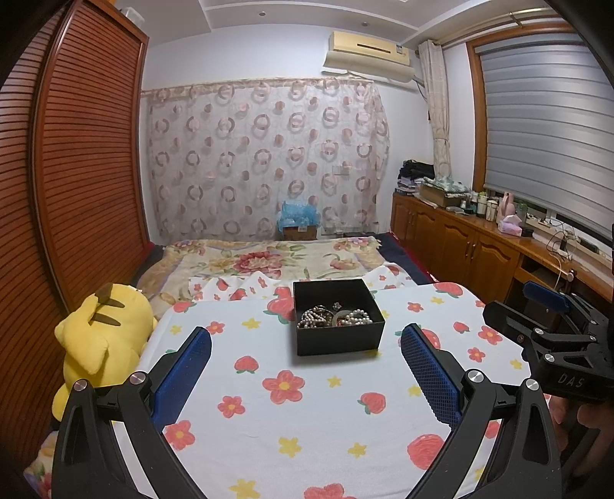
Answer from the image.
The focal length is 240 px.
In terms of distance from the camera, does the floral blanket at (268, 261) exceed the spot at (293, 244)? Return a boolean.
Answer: False
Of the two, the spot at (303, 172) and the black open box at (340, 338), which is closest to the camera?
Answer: The black open box at (340, 338).
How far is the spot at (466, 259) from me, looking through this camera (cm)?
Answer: 135.2 cm.
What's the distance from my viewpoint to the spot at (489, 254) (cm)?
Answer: 114.8 cm.
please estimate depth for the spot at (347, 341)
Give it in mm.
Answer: 326 mm.
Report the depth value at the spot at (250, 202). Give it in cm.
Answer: 210.1 cm.
